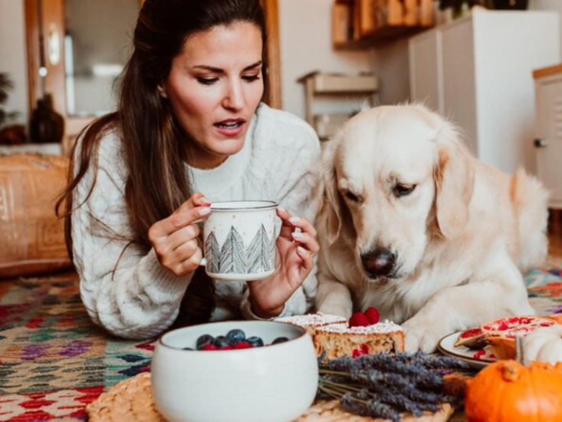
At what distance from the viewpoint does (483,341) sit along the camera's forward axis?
4.24ft

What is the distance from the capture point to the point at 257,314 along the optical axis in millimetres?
1629

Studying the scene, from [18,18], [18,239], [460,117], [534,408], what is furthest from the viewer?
[18,18]

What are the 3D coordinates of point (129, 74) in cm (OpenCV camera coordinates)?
(-34, -31, 166)

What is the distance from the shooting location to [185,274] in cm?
147

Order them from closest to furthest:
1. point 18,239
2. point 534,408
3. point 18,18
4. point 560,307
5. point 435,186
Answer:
point 534,408, point 435,186, point 560,307, point 18,239, point 18,18

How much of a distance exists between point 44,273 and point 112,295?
1674 mm

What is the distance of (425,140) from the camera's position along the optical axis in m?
1.63

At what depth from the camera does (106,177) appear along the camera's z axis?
67.1 inches

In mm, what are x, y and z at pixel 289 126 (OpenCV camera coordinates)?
(22, -214, 1853)

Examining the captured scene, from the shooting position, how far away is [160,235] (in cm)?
131

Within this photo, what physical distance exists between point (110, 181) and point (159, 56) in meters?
0.32

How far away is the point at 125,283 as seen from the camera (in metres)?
1.59

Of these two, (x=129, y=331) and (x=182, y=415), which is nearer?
(x=182, y=415)

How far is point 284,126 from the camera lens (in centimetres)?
184

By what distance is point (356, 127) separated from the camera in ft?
5.38

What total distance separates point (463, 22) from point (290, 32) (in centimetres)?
259

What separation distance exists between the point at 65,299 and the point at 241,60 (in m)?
1.29

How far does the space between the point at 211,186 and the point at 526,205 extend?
48.1 inches

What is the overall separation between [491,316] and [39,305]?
56.8 inches

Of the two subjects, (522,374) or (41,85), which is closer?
(522,374)

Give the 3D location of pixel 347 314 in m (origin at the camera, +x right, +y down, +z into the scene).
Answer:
(0.16, 0.24, 1.70)

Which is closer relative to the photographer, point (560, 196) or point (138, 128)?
point (138, 128)
